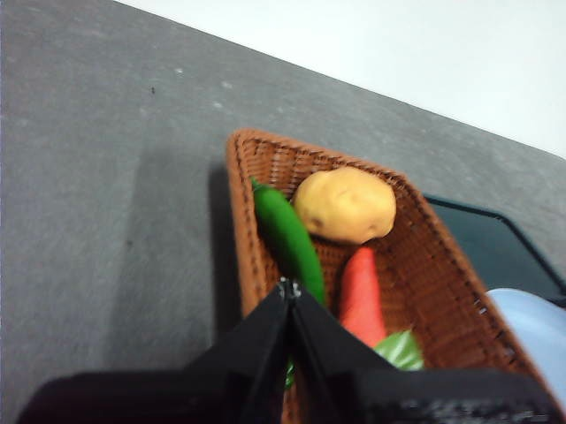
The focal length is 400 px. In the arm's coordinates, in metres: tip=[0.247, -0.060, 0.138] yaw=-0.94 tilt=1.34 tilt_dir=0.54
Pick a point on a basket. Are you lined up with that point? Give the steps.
Basket: at (438, 282)
Going straight down, the gripper lands: below the image
Offset right in the image ~ 0.164 m
Offset up in the image ~ 0.144 m
Image right, in the arm's axes = (cos(yaw), sin(yaw)) = (cos(-0.94), sin(-0.94)) = (0.590, -0.808)
Image up, in the arm's axes = (-sin(yaw), cos(yaw)) = (0.808, 0.590)
Move = offset right * image right + offset up * image up = 0.164 * (0.590, -0.808) + 0.144 * (0.808, 0.590) = (0.213, -0.048) m
New position = tip + move = (0.247, -0.060) + (0.213, -0.048) = (0.460, -0.108) m
Length of the move = sqrt(0.213**2 + (-0.048)**2) = 0.218 m
Lined up (within 0.02 m)? 0.218 >= 0.02, so no
